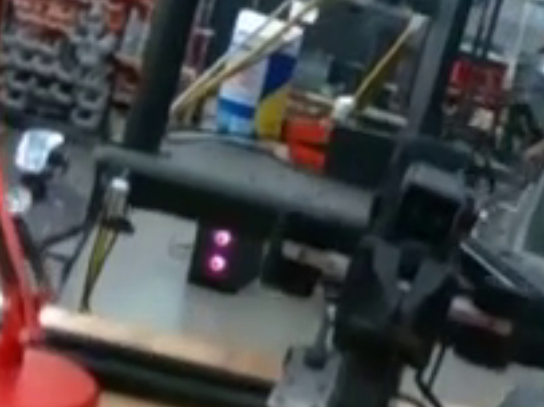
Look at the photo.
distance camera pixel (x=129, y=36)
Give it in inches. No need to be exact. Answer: 141 inches
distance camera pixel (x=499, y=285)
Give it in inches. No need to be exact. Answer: 37 inches
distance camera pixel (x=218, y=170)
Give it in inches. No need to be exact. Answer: 42 inches
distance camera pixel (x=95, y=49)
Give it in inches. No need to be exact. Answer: 141 inches
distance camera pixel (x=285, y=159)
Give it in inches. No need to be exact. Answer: 48 inches
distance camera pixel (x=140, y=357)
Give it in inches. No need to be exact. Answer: 30 inches
